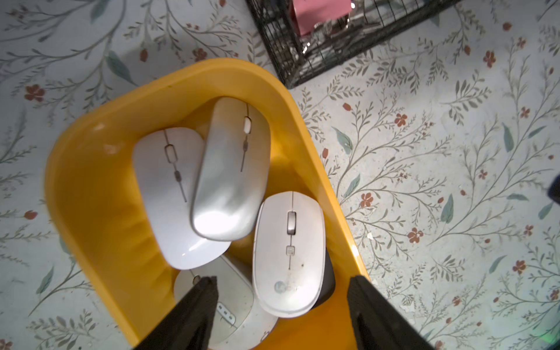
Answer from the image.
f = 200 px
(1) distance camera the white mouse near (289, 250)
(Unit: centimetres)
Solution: 15.2
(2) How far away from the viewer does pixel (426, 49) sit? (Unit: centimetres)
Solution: 20.4
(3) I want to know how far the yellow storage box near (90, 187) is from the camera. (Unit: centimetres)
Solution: 14.0
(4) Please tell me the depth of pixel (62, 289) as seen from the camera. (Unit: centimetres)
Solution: 18.5
